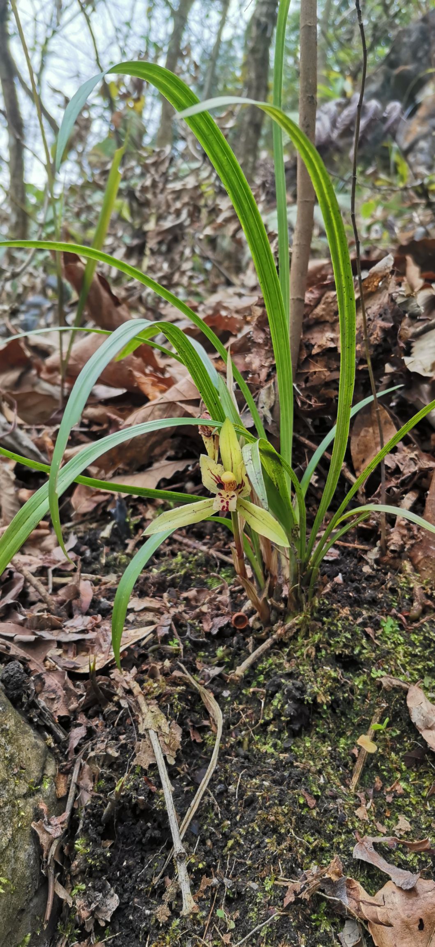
Tell me the distance between the flower stem at (238, 547) and the orchid petal at (180, 516). Give it in centimeters. Answer: 5.2 cm.
If you measured the dry stick at (168, 800) with a tape, what would you get along its longest side in centimeters? Answer: 13.1 cm.
Between the long arching green leaf at (339, 281) and the dry stick at (168, 800), how far is it in centimeters? Answer: 30.4 cm.
Find the true width of the flower stem at (238, 547). Give it in centimeters. Answer: 0.4 cm.
2 cm: is the orchid petal at (180, 516) wider than that? (Y/N) Answer: N.
